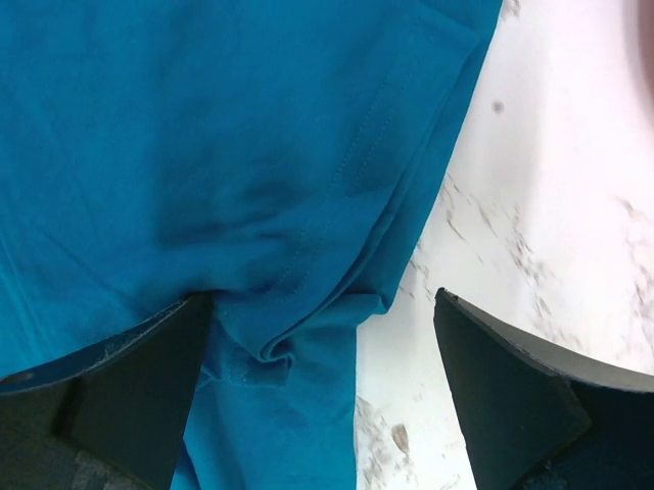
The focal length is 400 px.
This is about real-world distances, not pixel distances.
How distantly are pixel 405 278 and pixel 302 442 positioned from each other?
0.082m

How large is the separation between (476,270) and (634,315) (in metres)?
0.092

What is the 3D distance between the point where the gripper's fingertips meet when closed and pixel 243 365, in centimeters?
4.1

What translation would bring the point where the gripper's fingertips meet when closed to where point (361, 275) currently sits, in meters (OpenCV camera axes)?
(0.017, -0.009, 0.013)

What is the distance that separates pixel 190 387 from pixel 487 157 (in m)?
0.145

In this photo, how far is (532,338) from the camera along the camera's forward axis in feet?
0.320

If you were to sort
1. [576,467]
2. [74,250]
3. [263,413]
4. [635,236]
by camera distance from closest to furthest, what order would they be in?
1. [576,467]
2. [74,250]
3. [263,413]
4. [635,236]

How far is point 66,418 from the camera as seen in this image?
0.223ft

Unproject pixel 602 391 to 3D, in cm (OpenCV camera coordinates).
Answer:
(4.2, 2.2, 6.0)

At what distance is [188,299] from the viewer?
13.4 cm

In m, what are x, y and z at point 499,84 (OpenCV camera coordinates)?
(0.072, -0.067, 0.164)

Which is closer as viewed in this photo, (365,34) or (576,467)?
(576,467)

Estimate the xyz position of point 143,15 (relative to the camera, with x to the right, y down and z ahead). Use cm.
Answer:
(-6.1, -7.8, 13.4)

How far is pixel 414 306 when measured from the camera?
17.2cm

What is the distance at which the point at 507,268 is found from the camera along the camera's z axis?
0.178 metres

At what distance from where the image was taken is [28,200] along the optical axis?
5.40 inches

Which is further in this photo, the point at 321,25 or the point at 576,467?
the point at 321,25

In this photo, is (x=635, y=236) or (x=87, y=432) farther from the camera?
(x=635, y=236)

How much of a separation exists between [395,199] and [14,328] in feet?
0.487

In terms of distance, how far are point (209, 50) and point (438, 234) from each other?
11.4 cm

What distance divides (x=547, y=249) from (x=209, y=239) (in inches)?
5.81

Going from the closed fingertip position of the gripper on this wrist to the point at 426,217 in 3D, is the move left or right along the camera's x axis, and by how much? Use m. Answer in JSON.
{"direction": "right", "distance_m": 0.044}

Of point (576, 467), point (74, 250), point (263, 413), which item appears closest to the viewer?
point (576, 467)

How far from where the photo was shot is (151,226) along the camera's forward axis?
0.478 feet

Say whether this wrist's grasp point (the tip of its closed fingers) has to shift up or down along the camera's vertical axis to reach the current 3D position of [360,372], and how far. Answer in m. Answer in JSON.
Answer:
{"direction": "down", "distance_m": 0.034}

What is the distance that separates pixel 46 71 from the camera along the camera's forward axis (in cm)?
13.2

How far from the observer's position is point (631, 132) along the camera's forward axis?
0.588 ft
